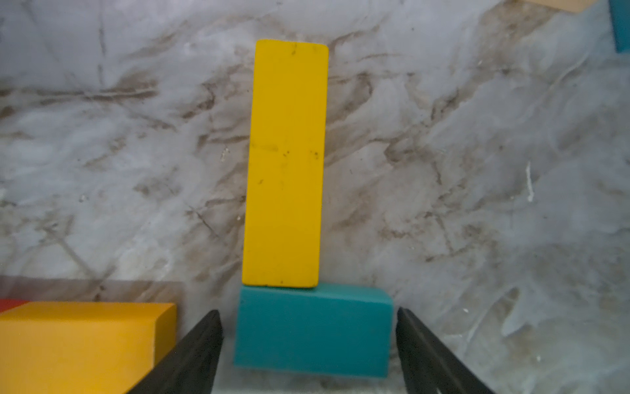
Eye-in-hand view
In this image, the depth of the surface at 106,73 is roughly 9.9 cm.
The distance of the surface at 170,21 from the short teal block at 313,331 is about 14.0 cm.
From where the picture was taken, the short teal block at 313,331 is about 8.5 cm away.
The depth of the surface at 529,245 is 10.5 cm.
